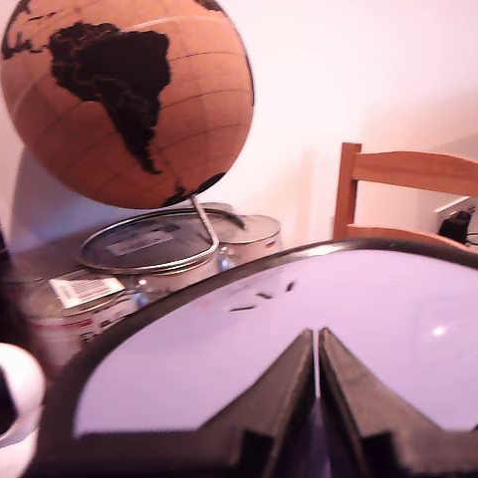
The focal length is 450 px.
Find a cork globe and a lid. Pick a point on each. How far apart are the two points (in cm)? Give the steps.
Cork globe: pixel (128, 94), depth: about 36.7 cm
Lid: pixel (261, 228), depth: about 55.6 cm
Gap across the image: about 14.0 cm
Depth gap = 55.6 - 36.7 = 18.9 cm
Total distance = sqrt(gap across the image^2 + depth gap^2) = sqrt(14.0^2 + 18.9^2) = 23.5 cm
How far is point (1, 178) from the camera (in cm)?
51.9
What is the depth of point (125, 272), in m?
0.45
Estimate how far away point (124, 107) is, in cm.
37.3
